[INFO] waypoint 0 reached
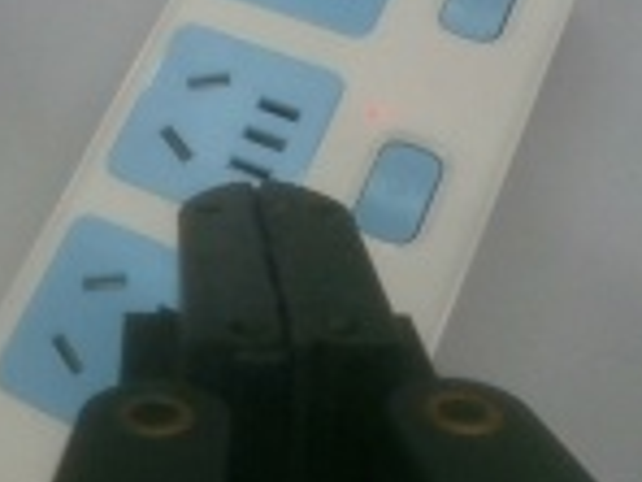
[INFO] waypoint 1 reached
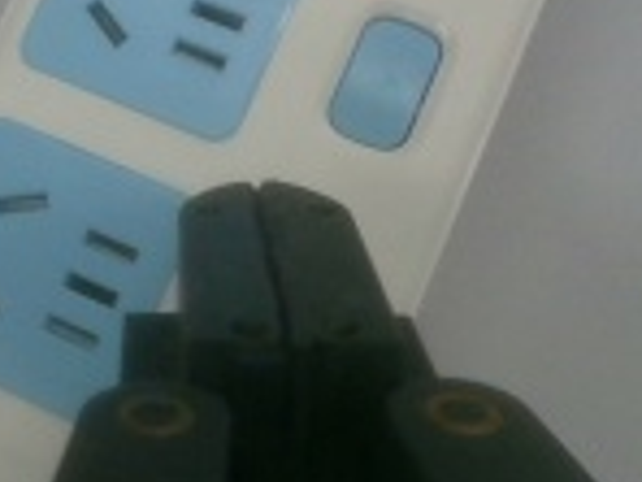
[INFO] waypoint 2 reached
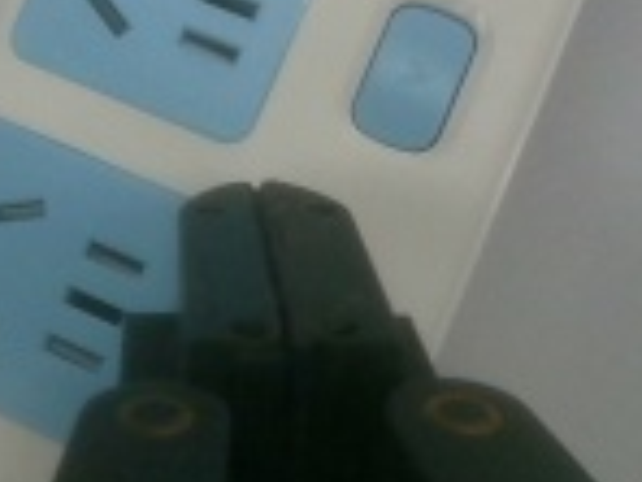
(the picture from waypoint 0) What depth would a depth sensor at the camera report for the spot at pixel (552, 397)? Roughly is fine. Approximately 7 in.
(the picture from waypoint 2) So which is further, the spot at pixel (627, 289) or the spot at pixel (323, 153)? That's the spot at pixel (627, 289).
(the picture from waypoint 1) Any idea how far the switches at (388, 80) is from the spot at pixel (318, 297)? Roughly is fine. About 2 in, straight-line.
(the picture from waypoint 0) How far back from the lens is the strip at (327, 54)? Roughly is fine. About 7 in from the camera.
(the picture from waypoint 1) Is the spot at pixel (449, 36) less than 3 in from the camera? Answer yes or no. no
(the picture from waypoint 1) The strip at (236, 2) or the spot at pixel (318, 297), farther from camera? The strip at (236, 2) lies farther out.
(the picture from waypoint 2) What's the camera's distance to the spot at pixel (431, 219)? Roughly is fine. Its depth is about 5 in.
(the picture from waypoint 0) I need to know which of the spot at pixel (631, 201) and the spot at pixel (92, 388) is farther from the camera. Looks like the spot at pixel (631, 201).
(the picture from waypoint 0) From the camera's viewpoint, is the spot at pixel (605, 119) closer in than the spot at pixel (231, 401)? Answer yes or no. no
